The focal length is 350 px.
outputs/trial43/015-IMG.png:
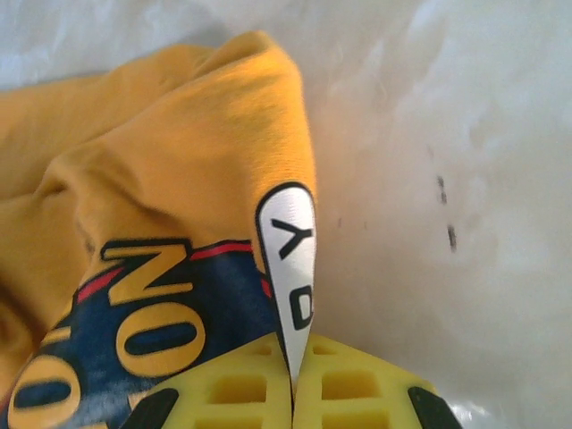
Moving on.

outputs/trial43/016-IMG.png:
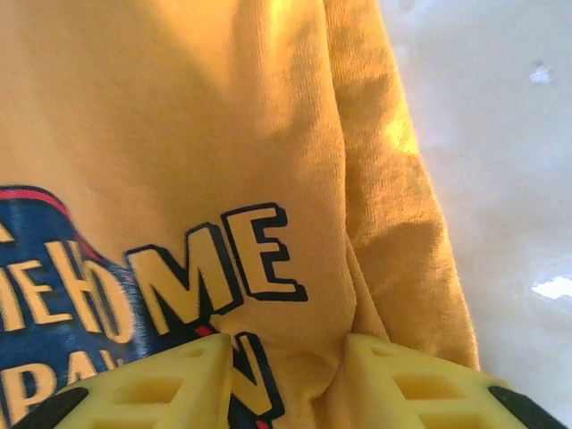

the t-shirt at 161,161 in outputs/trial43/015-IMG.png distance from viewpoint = 11.2 cm.
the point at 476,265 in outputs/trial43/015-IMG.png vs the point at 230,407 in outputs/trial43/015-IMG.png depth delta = 3.6 cm.
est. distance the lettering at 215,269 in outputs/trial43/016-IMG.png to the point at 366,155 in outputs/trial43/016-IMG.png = 5.0 cm.
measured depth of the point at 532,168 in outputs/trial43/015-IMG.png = 9.0 cm.
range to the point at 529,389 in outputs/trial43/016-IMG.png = 9.5 cm.
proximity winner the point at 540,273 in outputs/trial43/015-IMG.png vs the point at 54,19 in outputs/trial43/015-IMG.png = The point at 540,273 in outputs/trial43/015-IMG.png.
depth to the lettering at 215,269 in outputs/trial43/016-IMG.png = 9.6 cm.
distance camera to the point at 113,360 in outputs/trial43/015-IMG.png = 9.5 cm.
